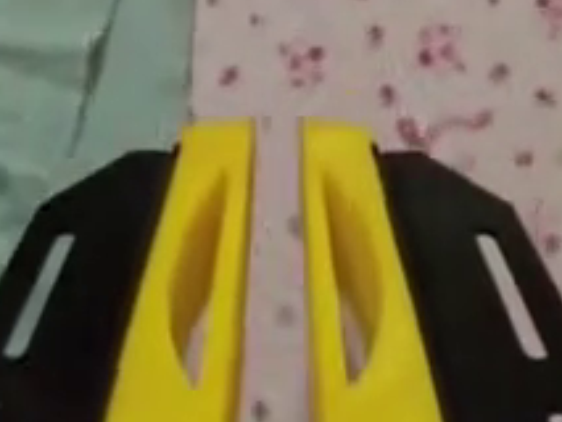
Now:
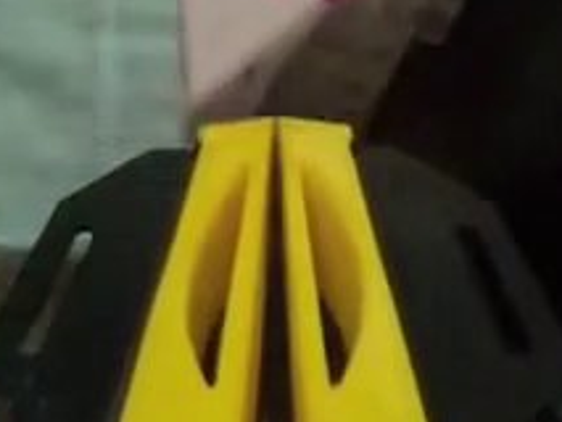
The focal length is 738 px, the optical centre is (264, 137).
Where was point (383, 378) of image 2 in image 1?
moved
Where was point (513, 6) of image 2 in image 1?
out of view
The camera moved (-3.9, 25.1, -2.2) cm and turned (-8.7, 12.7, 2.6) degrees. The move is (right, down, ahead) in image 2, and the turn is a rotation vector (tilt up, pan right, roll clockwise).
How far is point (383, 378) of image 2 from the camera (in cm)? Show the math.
Same point in image 1: it moved, so can't triangulate
Depth ≈ 7.6 cm
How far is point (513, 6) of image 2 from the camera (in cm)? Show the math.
Same point in image 1: out of view, so can't triangulate
Depth ≈ 72.3 cm
